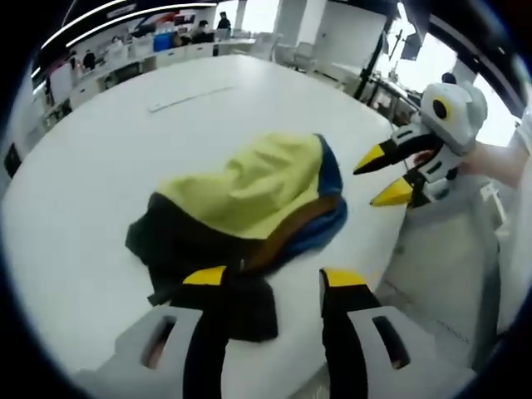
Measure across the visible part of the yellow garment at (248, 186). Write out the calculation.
Actual span ≈ 8.8 cm
Edges: (234, 156), (271, 231)
Span in the image = √((271 − 234)² + (231 − 156)²) = 84 px
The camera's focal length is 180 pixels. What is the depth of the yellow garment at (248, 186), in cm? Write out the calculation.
Depth = focal length × actual span / span in the image = 180 × 8.8 / 84 = 18.9 cm
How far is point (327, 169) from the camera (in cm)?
21.2
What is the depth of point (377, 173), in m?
0.326
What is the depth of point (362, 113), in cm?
53.9
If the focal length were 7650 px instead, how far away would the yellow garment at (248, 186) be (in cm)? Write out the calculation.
Depth = focal length × actual span / span in the image = 7650 × 8.8 / 84 = 801.4 cm
